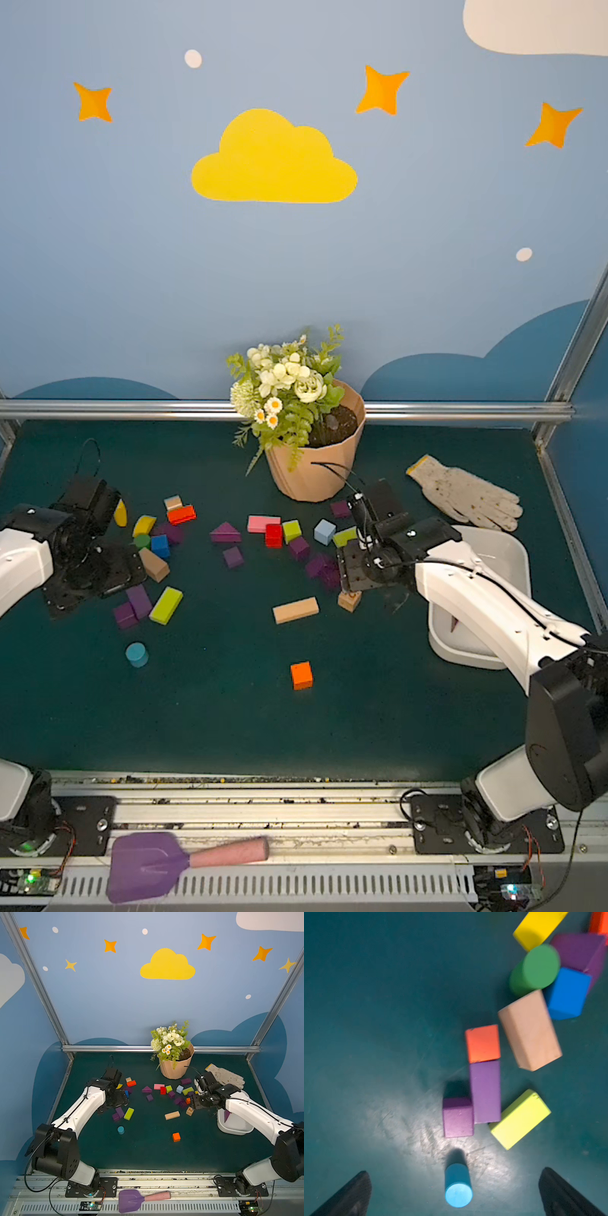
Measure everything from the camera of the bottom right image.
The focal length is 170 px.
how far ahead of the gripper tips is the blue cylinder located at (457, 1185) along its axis 4.7 cm
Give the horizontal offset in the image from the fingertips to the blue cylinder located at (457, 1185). 0.4 cm to the right
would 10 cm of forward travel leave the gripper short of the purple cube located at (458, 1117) No
